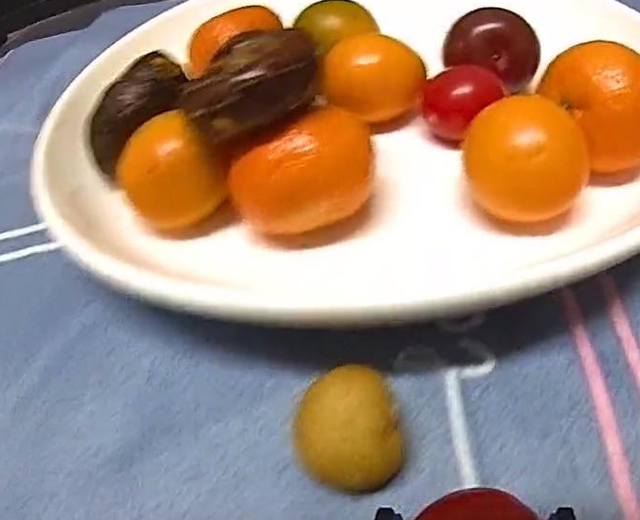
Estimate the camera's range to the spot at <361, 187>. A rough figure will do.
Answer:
164 mm
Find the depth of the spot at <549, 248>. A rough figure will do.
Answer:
159 mm
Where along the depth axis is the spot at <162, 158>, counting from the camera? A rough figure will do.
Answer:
169 mm
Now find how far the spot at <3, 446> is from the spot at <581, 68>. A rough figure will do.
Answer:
207 mm
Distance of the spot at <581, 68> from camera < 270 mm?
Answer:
Yes
